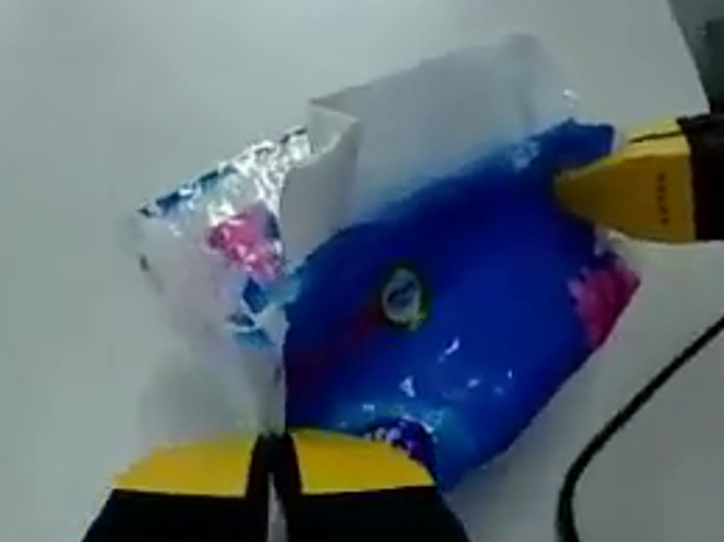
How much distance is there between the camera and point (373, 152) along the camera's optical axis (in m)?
0.149

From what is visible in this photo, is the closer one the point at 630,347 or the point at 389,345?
the point at 389,345

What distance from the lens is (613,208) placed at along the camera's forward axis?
6.46 inches

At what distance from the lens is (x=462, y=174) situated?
6.35 inches

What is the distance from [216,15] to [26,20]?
117 millimetres

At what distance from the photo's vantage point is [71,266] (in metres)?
0.194

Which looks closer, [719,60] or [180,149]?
[180,149]

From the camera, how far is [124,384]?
174 mm

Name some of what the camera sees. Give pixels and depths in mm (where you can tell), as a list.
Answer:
- blue plastic bag [462,319]: 157 mm
- black cable [568,501]
- large white table [1,29]: 273 mm

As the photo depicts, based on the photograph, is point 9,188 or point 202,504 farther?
point 9,188

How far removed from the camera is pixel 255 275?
0.428ft

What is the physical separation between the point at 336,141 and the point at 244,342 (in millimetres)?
52

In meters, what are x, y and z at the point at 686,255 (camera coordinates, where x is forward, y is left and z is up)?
(0.282, -0.174, 0.002)

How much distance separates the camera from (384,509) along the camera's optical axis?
3.25 inches

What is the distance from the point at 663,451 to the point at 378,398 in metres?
0.139

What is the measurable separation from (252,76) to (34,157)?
0.121m

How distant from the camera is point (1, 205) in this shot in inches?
7.92

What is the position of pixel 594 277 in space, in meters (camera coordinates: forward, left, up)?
(0.177, -0.073, -0.004)
